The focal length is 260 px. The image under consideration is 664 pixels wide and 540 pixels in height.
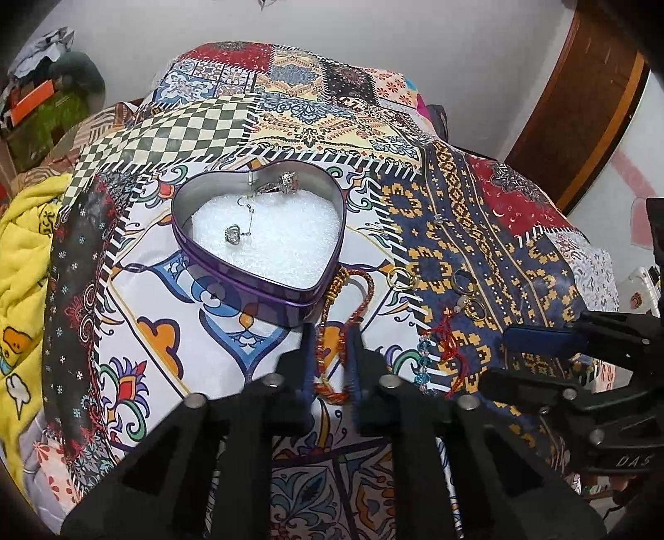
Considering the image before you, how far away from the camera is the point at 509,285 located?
19.0 centimetres

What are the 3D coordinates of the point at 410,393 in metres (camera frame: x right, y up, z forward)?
(0.025, -0.040, 0.071)

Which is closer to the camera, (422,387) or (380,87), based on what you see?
(422,387)

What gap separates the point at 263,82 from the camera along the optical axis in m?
0.461

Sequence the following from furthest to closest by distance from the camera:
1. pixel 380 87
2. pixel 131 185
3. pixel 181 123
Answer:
pixel 380 87 > pixel 181 123 > pixel 131 185

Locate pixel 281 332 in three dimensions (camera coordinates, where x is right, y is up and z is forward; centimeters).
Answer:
(-2.6, -3.2, 12.2)

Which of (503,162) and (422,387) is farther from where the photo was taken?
(503,162)

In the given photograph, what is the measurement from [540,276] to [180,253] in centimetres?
28.5

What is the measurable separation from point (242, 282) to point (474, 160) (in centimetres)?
32.2

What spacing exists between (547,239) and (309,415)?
26.5cm

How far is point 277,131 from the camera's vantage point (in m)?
0.201

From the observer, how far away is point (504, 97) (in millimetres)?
1254

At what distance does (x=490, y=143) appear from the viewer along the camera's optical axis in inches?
65.28

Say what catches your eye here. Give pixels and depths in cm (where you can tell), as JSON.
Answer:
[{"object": "wooden door", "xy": [581, 104]}, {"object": "silver pendant earring", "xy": [234, 237], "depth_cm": 12.0}, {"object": "purple heart-shaped tin", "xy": [265, 287], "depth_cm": 10.4}, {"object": "red-orange braided bracelet", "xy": [332, 366]}, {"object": "patchwork cloth", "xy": [332, 104]}, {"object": "silver ring", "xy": [281, 183]}]

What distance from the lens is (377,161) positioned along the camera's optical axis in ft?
0.703

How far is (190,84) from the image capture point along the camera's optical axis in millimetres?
362

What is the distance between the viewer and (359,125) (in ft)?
0.787

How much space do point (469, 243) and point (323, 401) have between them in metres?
0.182
